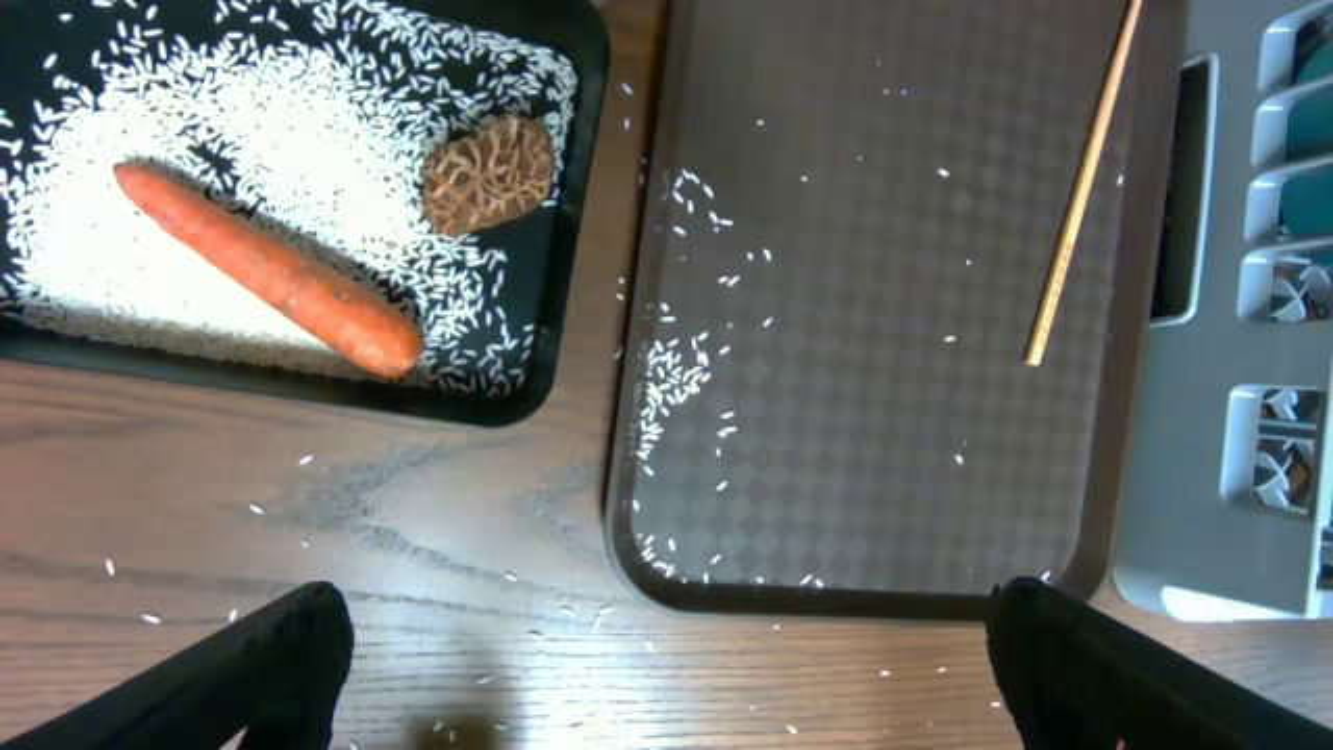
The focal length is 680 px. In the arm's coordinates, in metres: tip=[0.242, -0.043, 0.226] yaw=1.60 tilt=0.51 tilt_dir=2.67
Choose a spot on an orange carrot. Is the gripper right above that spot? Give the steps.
Orange carrot: at (348, 319)
Where the gripper would land: (541, 437)
Offset right in the picture ≈ -0.080 m
Offset up in the picture ≈ 0.053 m
Picture right, in the arm's axes = (cos(yaw), sin(yaw)) = (cos(1.60), sin(1.60)) = (-0.029, 1.000)
Picture up, in the arm's axes = (-sin(yaw), cos(yaw)) = (-1.000, -0.029)
Move = offset right · picture right + offset up · picture up = -0.080 · (-0.029, 1.000) + 0.053 · (-1.000, -0.029) = (-0.051, -0.082) m
New position = tip + move = (0.242, -0.043) + (-0.051, -0.082) = (0.191, -0.125) m
Length of the move = √((-0.051)² + (-0.082)²) = 0.097 m
Lined up (within 0.02 m)? 0.097 ≥ 0.02, so no
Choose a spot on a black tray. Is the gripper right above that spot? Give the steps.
Black tray: at (919, 461)
Where the gripper would land: (541, 437)
Offset right in the picture ≈ 0.203 m
Offset up in the picture ≈ -0.016 m
Picture right, in the arm's axes = (cos(yaw), sin(yaw)) = (cos(1.60), sin(1.60)) = (-0.029, 1.000)
Picture up, in the arm's axes = (-sin(yaw), cos(yaw)) = (-1.000, -0.029)
Move = offset right · picture right + offset up · picture up = 0.203 · (-0.029, 1.000) + (-0.016) · (-1.000, -0.029) = (0.010, 0.203) m
New position = tip + move = (0.242, -0.043) + (0.010, 0.203) = (0.252, 0.160) m
Length of the move = √(0.010² + 0.203²) = 0.203 m
Lined up (within 0.02 m)? 0.203 ≥ 0.02, so no
